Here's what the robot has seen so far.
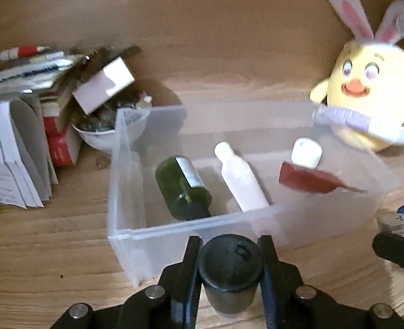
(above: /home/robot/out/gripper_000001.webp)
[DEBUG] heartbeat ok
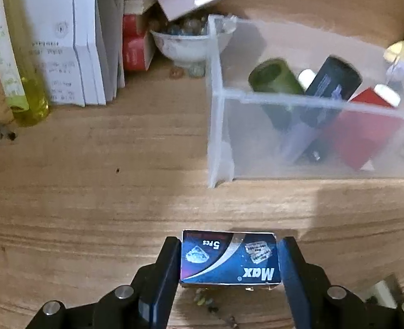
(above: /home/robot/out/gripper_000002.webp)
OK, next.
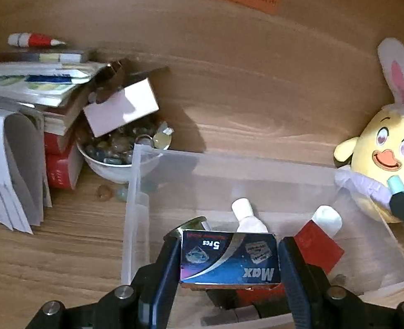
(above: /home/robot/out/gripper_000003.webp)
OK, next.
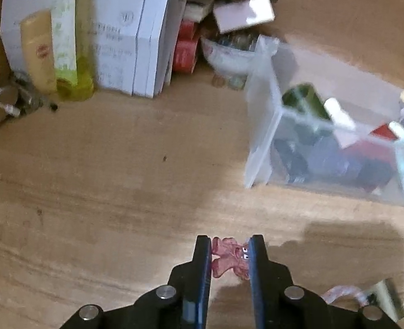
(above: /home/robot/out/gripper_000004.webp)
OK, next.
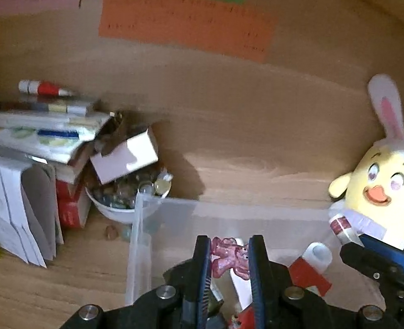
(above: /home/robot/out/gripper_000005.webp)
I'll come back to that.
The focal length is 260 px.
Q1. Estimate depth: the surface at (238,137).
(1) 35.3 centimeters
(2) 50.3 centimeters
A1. 1

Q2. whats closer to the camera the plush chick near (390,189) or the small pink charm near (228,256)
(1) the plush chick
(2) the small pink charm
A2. 2

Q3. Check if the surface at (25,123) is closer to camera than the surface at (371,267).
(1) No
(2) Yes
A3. 1

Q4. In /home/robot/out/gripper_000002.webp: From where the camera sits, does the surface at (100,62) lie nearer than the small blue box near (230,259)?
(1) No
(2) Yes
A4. 1

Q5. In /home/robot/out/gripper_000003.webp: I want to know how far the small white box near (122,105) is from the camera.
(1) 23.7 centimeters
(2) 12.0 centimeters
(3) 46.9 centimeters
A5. 1

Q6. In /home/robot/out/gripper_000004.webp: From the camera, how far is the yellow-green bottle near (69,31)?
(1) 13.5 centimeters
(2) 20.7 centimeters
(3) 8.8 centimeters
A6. 2

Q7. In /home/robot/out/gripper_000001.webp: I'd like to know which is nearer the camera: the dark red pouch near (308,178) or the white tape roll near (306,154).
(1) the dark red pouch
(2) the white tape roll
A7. 1

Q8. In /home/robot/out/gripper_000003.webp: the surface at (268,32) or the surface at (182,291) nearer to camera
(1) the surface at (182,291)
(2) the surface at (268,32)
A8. 1

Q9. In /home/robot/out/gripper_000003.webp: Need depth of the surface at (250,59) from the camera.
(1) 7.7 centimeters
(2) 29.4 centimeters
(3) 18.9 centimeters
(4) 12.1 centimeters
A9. 2

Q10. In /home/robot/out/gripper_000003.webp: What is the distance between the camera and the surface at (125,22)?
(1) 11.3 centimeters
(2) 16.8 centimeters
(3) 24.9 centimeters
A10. 3

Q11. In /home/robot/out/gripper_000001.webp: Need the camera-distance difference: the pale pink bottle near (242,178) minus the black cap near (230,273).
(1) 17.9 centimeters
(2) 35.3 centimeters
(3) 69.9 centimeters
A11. 1

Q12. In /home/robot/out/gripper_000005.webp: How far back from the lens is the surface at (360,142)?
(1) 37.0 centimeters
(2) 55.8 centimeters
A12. 1

